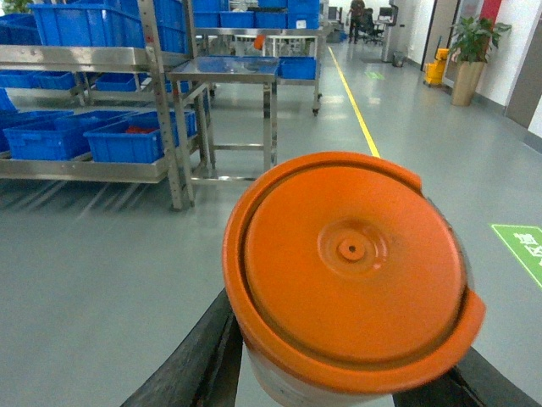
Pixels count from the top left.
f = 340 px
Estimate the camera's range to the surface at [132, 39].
1.60 metres

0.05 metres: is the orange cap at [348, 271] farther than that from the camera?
Yes

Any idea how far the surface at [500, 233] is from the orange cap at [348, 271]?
2.18 metres

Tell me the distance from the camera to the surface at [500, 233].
1.87 metres

